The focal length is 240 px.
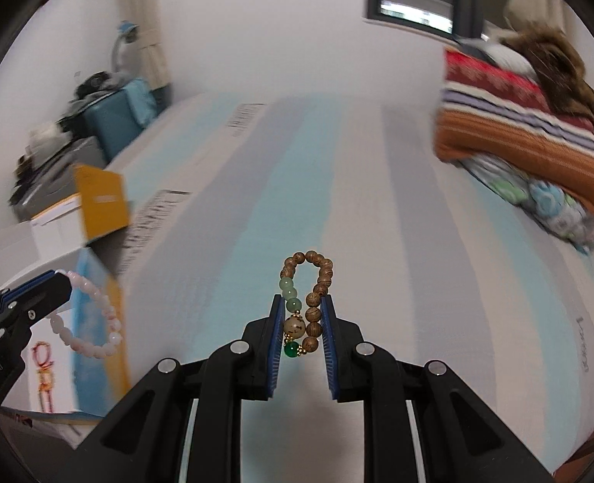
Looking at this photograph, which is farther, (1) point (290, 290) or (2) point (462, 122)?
(2) point (462, 122)

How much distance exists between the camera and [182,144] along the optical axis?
69.1 centimetres

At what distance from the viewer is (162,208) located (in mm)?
474

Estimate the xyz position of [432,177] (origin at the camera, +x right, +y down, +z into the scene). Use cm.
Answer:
(37.7, -18.1, 56.9)

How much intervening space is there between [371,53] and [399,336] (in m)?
1.03

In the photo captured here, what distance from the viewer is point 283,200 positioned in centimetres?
48.2

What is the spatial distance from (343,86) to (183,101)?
774 mm

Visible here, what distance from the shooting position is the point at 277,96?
0.90m

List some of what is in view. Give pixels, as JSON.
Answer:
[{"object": "brown wooden bead bracelet", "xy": [318, 286]}]

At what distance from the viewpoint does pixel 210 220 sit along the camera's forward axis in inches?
17.37

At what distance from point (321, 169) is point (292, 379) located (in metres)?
0.47

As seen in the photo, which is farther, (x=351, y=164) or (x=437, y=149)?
(x=437, y=149)

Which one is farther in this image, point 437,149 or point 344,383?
point 437,149

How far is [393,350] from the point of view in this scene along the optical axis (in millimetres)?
266

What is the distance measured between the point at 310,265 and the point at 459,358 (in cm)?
27.0

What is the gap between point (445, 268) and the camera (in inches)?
13.96

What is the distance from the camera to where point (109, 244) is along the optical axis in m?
0.39

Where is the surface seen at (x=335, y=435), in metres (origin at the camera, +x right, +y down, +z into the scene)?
(0.041, 0.216, 0.198)
